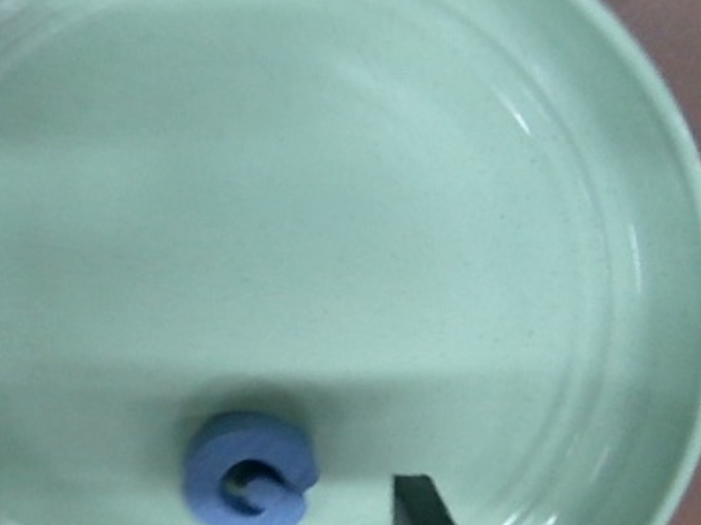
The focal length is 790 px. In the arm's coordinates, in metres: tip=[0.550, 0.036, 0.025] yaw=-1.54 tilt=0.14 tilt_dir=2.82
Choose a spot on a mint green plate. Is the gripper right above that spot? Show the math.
Mint green plate: pixel (203, 136)
Where the gripper would land: (194, 447)
Error right in the image ≈ 0.003 m
Error up in the image ≈ 0.072 m
Image right, in the arm's axes = (cos(yaw), sin(yaw)) = (cos(-1.54), sin(-1.54)) = (0.031, -1.000)
Image up, in the arm's axes = (-sin(yaw), cos(yaw)) = (1.000, 0.031)
Move = error right * image right + error up * image up = 0.003 * (0.031, -1.000) + 0.072 * (1.000, 0.031) = (0.072, -0.001) m
Goal = tip + move = (0.550, 0.036) + (0.072, -0.001) = (0.622, 0.035) m
Length of the move = sqrt(0.072^2 + (-0.001)^2) = 0.072 m
Lined up (within 0.02 m)? 0.072 >= 0.02, so no
